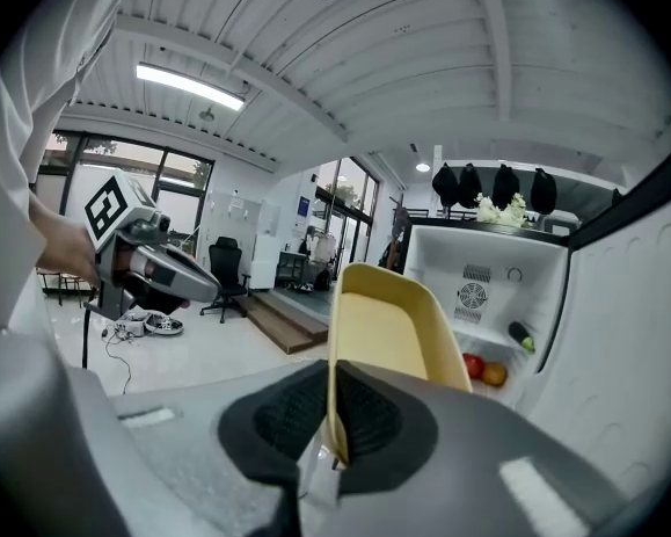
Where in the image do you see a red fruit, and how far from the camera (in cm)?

(472, 364), 41.1 centimetres

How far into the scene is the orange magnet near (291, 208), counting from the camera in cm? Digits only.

not found

